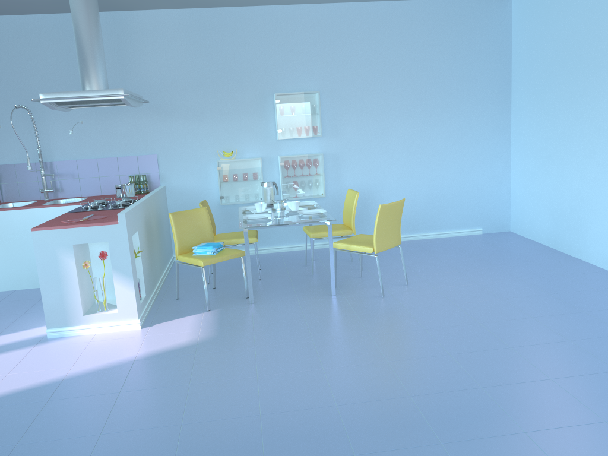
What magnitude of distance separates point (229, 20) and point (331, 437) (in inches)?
168

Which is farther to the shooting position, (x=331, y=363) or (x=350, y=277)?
(x=350, y=277)

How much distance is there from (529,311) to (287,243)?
278 cm

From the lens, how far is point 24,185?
5.21 m

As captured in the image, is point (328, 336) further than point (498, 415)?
Yes

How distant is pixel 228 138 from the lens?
5.39 meters

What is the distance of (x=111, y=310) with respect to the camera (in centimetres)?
362

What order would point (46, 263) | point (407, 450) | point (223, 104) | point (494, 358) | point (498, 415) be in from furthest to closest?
1. point (223, 104)
2. point (46, 263)
3. point (494, 358)
4. point (498, 415)
5. point (407, 450)

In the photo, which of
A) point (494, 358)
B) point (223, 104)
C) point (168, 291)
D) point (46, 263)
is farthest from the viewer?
point (223, 104)

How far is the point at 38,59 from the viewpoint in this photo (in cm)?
504

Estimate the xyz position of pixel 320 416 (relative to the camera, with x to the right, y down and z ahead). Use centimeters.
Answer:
(7, 84, 235)

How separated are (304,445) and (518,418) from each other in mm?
916

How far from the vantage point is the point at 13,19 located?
16.3 feet

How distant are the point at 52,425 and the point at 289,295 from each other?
2.03 metres

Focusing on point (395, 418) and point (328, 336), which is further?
point (328, 336)

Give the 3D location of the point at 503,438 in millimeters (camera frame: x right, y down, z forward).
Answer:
(797, 842, 2106)

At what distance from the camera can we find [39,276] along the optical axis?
11.4ft

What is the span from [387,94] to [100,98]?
2918 millimetres

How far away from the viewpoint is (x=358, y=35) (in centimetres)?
537

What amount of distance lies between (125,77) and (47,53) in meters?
0.74

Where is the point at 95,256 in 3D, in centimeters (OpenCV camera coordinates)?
(-152, 21, 383)

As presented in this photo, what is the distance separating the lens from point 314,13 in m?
5.28

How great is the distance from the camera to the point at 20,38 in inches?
197
